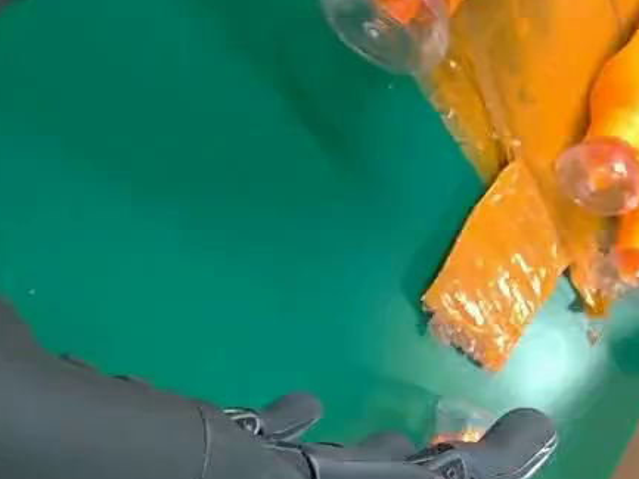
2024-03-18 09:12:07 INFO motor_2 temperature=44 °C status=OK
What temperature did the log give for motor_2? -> 44 °C
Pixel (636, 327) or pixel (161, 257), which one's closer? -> pixel (161, 257)
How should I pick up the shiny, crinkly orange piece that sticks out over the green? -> Grip it gently by its edges so that it doesn't get crushed or torn.
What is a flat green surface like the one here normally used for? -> It is normally used for resting things on while they are handled or sorted.
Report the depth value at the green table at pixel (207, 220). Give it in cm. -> 30.2
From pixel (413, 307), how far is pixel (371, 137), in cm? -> 11.8
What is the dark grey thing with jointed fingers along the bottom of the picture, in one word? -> Hand
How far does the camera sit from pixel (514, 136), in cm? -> 42.2
